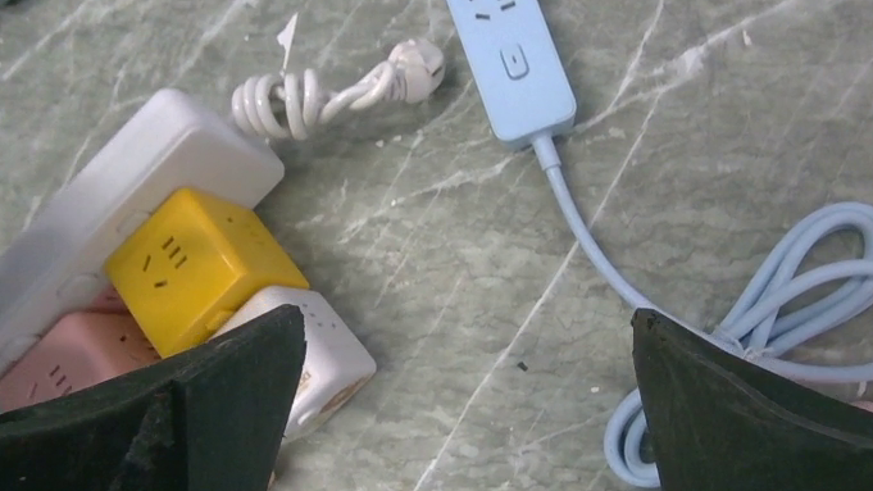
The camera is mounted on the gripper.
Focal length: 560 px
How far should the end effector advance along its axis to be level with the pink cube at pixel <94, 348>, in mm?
51 millimetres.
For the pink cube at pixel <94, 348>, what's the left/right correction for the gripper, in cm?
Left by 18.2 centimetres.
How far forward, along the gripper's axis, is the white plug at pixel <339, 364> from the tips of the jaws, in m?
0.043 metres.
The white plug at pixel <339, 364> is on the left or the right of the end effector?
Left.
